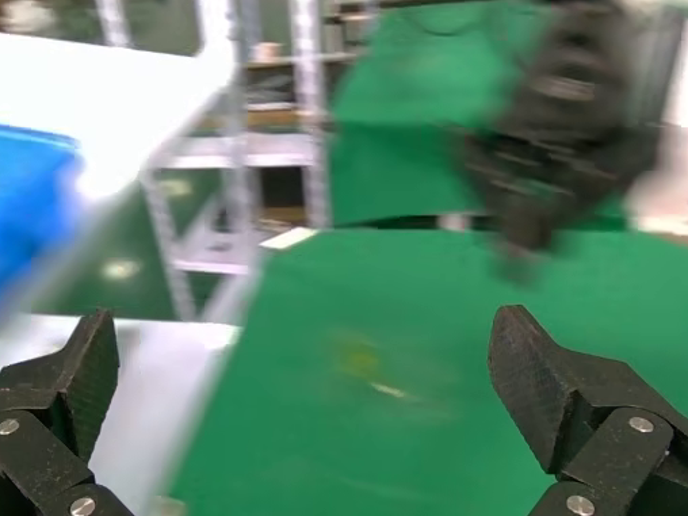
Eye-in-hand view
Q: Would you say pixel [406, 25] sits under 84 cm away from the camera?
A: No
Q: Quick one: pixel [611, 290] or pixel [271, 138], which is farther out from the camera?
A: pixel [271, 138]
Q: Compared to pixel [42, 137], how much farther from the lens is pixel [386, 289] in cm? Leave out the unit.
A: 38.3
Q: Could you tell me how far apart pixel [611, 290] and pixel [42, 137] really are in cm? Leave out the unit.
A: 61.9
Q: Give me the range from the camera to pixel [125, 462]. Report lengths in cm. Leave out the unit.
A: 65.0
Q: Distance between pixel [406, 25] and pixel [125, 462] please
Report lengths in cm. Leave out the unit.
A: 142.5
